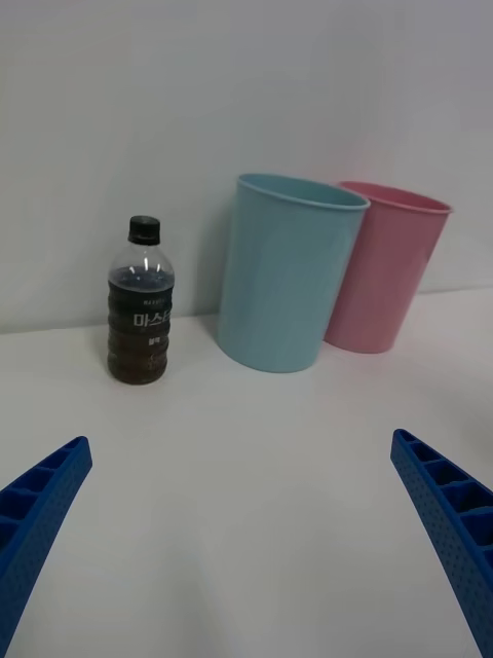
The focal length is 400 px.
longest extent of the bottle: 18.6cm
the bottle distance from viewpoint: 40.7cm
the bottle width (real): 6.5cm
